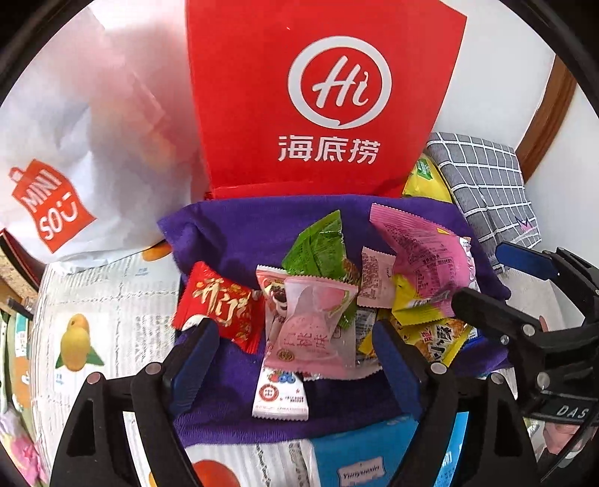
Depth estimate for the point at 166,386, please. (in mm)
63mm from the camera.
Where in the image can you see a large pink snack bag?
423,259
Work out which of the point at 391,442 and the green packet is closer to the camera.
I'd say the point at 391,442.
